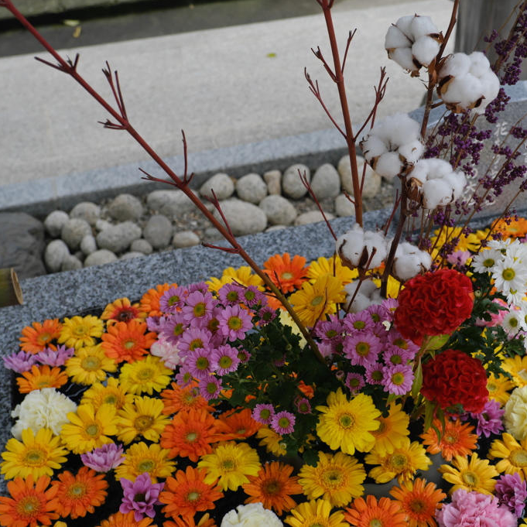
(1) how long the white carnation at 42,412 in real life
Solution: Looks like 7.6 centimetres.
(2) What is the depth value of the white carnation at 42,412?
Solution: Approximately 95.0 centimetres.
(3) How far away from the viewer does the yellow gerbera daisy at 32,455 sit?
Solution: Maybe 92.2 centimetres.
